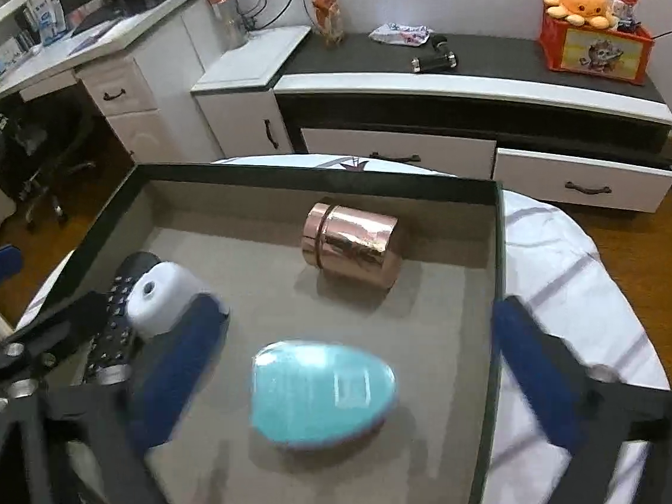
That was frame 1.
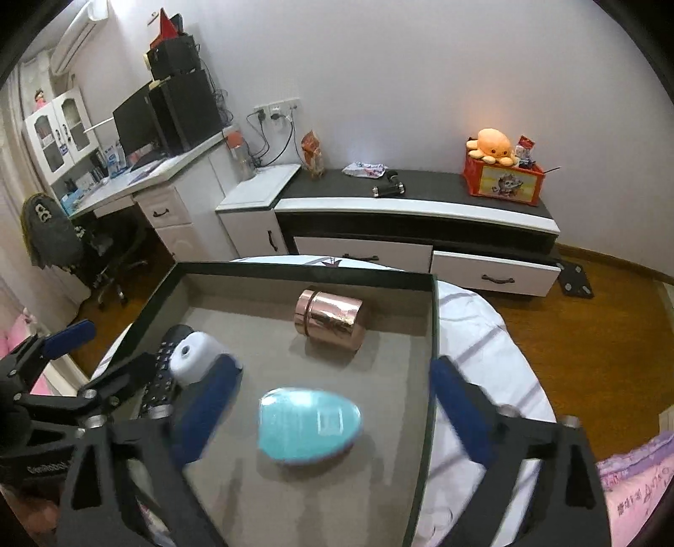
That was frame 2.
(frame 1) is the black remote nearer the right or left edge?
left

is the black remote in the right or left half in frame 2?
left

